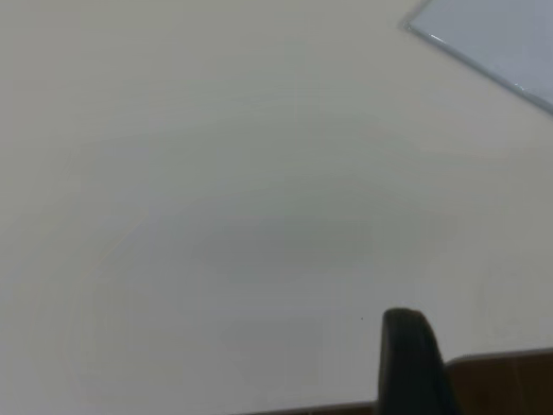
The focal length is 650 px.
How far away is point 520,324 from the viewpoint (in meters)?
0.47

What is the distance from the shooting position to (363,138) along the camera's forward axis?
0.54m

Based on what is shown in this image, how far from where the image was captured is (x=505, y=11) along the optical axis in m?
0.58

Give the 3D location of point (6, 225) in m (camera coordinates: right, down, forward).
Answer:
(-0.212, 0.014, 0.522)

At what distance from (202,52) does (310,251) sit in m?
0.21

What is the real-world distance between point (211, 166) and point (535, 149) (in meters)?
0.26

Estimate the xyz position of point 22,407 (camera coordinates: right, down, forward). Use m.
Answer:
(-0.177, 0.139, 0.462)

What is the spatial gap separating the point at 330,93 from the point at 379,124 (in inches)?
2.02

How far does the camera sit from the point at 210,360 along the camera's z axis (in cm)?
46.8

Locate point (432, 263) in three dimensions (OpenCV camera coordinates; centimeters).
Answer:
(11.8, 4.2, 48.8)

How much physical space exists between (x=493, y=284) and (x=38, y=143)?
38.2 cm

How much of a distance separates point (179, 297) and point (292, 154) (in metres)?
0.15

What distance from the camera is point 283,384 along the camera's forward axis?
457mm

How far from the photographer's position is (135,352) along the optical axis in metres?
0.47

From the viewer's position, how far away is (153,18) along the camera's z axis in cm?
60.4

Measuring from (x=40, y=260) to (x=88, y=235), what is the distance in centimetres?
4.0

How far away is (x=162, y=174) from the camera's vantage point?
0.53m

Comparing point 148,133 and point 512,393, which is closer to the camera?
point 148,133

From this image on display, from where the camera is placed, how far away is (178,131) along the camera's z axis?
55.1cm

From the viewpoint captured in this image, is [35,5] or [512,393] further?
[512,393]

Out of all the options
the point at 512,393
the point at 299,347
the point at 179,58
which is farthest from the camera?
the point at 512,393

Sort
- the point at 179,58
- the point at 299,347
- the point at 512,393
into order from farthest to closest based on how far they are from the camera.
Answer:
the point at 512,393
the point at 179,58
the point at 299,347

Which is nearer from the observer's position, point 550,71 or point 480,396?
point 550,71
